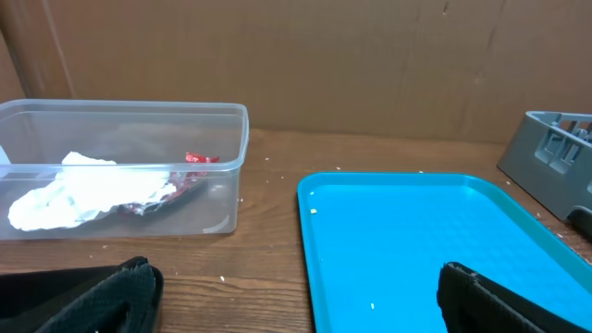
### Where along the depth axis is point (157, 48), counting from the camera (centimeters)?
~53.0cm.

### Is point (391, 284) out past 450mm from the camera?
No.

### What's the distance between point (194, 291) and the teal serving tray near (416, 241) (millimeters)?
~248mm.

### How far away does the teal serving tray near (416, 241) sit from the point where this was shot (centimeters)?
~35.1cm.

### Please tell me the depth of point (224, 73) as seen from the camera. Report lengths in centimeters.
~55.3cm.

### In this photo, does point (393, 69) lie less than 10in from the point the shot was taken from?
No.

